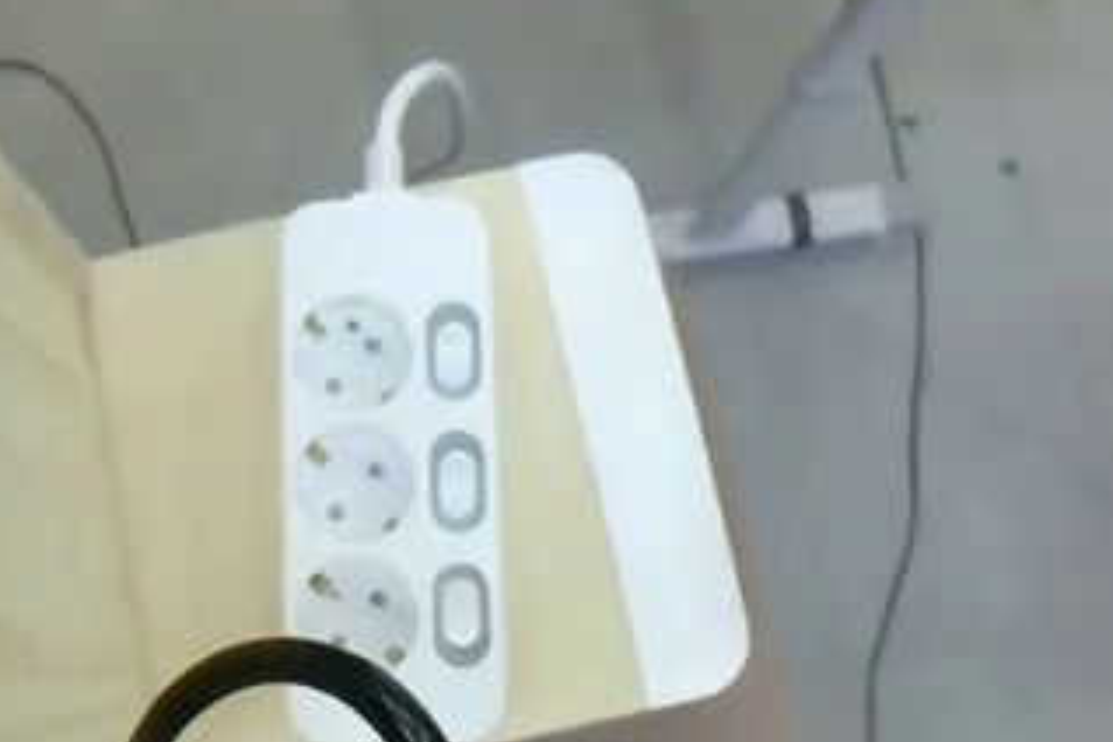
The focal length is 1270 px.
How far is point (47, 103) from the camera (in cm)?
142.3
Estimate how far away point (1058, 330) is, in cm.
143.4
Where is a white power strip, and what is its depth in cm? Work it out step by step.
Pixel: (386, 271)
Edges: (285, 470), (498, 463)
Apparent size = √((498 - 285)² + (470 - 463)²) = 213 px
True size ≈ 6.8 cm
Distance from the camera = focal length · true size / apparent size = 1270 · 6.8 / 213 = 40.5 cm
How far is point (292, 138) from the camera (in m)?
1.425
